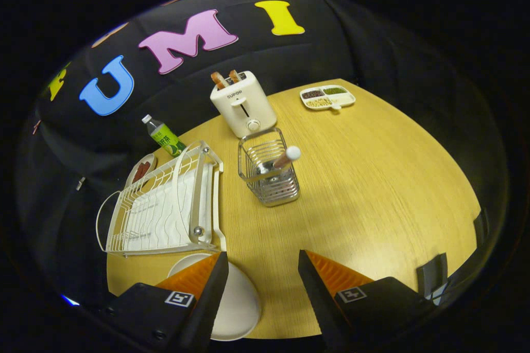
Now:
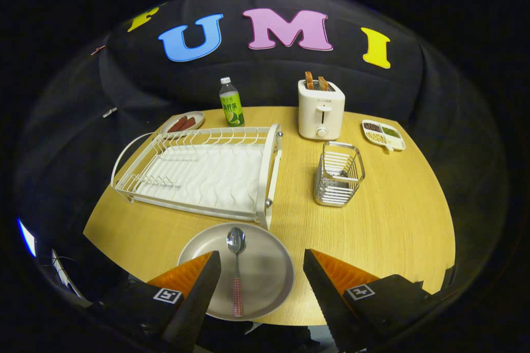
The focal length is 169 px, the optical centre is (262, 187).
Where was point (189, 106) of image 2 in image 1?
[143, 150]
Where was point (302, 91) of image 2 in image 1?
[212, 96]
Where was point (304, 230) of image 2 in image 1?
[260, 240]
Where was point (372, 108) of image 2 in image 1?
[308, 76]
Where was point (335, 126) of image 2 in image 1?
[264, 112]
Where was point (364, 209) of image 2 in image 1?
[325, 192]
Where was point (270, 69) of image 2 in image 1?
[189, 87]
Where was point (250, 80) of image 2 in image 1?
[181, 103]
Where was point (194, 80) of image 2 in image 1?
[133, 126]
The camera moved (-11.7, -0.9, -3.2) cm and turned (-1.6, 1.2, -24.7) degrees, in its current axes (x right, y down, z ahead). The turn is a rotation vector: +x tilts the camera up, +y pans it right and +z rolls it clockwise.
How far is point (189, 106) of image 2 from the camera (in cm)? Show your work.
Same point in image 1: (143, 150)
Lens distortion: too large to triangulate
Depth by eye ≈ 74.5 cm
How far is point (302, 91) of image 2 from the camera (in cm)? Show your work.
Same point in image 1: (212, 96)
Lens distortion: too large to triangulate
Depth by eye ≈ 36.1 cm
